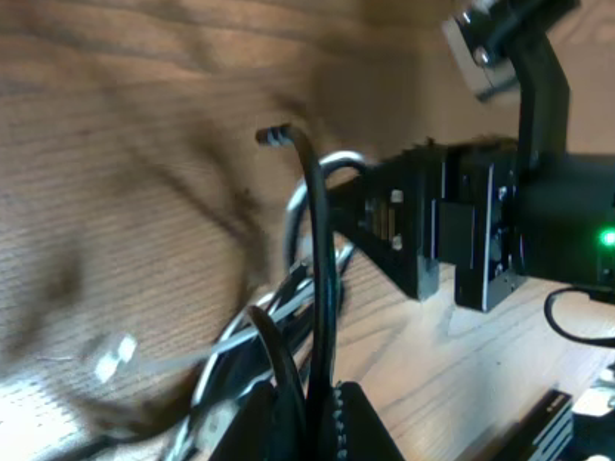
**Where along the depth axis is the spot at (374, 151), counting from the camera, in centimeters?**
Its depth is about 30.5 centimeters.

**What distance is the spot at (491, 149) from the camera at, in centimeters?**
I'd say 18.6 centimeters.

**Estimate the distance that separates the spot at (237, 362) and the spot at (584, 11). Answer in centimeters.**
I'd say 48.8 centimeters.

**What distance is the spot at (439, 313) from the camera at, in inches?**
About 15.0 inches.

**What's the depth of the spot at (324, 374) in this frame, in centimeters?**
9.4 centimeters from the camera.

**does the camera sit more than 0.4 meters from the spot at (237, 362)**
nope

